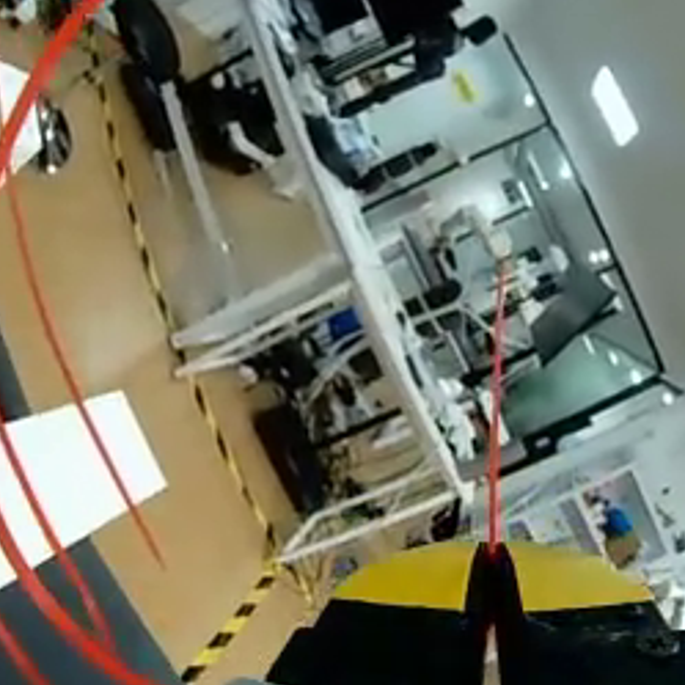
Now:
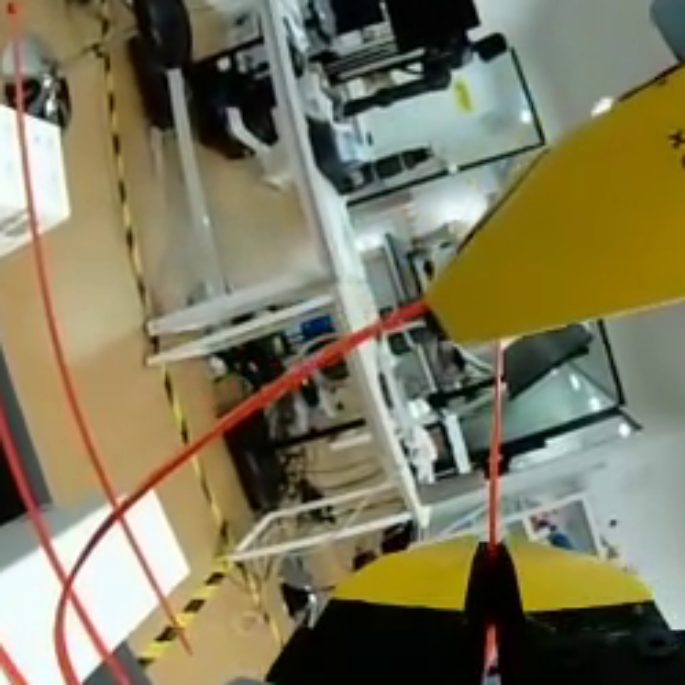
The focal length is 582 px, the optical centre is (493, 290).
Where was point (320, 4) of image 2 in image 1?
[303, 8]
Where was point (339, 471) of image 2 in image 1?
[382, 464]
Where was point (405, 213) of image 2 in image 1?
[424, 212]
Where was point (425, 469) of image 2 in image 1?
[463, 446]
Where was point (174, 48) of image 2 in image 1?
[163, 64]
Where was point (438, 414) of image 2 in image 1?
[472, 391]
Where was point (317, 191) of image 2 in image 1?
[322, 182]
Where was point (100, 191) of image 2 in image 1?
[109, 212]
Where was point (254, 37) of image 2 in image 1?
[243, 49]
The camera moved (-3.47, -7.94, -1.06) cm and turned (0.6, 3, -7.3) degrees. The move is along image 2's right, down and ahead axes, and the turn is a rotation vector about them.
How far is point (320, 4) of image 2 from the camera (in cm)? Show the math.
In image 1: (303, 8)
Lens distortion: too large to triangulate
Depth by eye ≈ 206.6 cm
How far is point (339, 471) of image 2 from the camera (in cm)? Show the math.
In image 1: (382, 464)
Lens distortion: too large to triangulate
Depth by eye ≈ 333.2 cm
